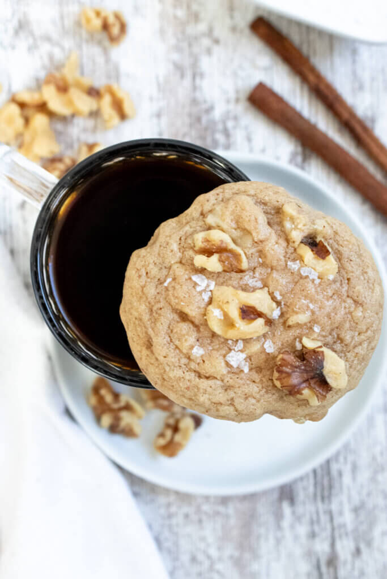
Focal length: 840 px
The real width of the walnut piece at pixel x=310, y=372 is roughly 21 millimeters.
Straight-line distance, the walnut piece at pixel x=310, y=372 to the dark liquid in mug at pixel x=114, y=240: 93 millimeters.
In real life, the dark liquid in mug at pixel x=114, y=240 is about 67 millimeters long.
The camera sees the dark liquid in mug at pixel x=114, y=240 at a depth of 296 millimeters.
